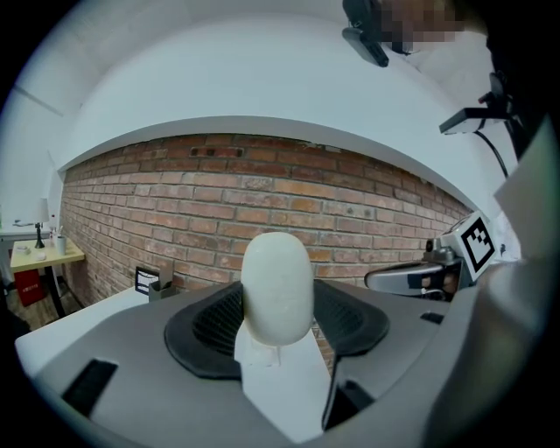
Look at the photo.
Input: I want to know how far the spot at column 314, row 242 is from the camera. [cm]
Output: The depth is 46.0 cm.
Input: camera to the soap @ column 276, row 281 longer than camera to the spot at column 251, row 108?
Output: no
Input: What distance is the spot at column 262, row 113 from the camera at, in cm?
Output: I'd say 31.5 cm.
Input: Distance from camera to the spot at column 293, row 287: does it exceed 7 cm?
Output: yes
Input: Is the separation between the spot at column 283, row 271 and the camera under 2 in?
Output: no
